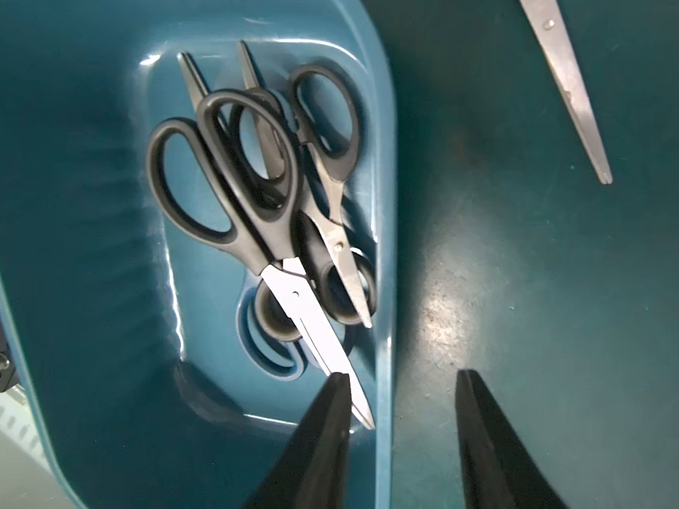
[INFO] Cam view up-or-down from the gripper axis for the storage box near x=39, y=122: up
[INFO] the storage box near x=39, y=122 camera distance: 13.8 cm
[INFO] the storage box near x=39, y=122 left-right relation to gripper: left
